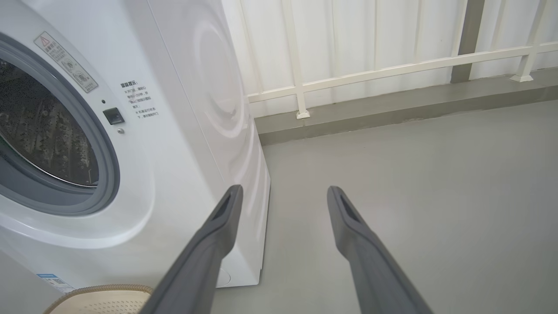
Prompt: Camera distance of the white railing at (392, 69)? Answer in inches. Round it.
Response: Estimated at 37 in.

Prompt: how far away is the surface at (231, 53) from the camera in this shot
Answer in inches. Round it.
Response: Close to 20 in.

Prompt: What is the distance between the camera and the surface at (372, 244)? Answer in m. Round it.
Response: About 0.07 m from the camera.

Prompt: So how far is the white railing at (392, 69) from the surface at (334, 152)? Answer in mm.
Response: That's roughly 458 mm.

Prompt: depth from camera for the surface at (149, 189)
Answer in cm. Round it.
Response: Depth: 33 cm.

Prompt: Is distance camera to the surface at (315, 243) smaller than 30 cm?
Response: no

